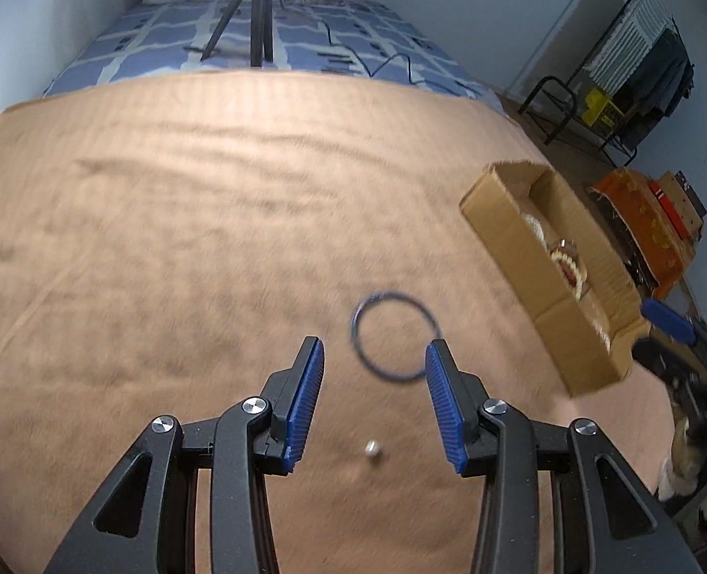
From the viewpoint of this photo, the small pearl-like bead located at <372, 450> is 7.2 in away.
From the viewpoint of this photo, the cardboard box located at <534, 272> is 10.1 in away.
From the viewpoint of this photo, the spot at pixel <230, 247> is 8.7 in away.
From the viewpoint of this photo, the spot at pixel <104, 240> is 7.4 in away.
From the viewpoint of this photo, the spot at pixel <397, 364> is 8.6 in away.
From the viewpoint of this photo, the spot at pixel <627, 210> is 45.7 in away.
